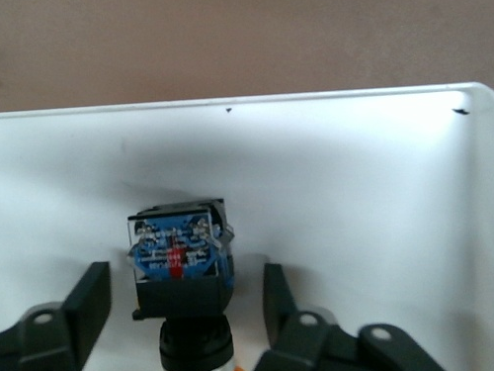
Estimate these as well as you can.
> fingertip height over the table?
21.9 centimeters
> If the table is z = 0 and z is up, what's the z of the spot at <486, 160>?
21.7 centimeters
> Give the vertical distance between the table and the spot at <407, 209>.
20.6 centimeters
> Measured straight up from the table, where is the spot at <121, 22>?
0.0 centimeters
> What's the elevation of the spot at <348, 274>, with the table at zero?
20.6 centimeters
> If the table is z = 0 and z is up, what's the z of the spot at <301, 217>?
20.6 centimeters
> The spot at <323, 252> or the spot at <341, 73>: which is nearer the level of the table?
The spot at <341, 73>
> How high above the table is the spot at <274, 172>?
20.7 centimeters
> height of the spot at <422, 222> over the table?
20.6 centimeters
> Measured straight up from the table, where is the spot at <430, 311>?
20.6 centimeters
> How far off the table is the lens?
37.1 centimeters
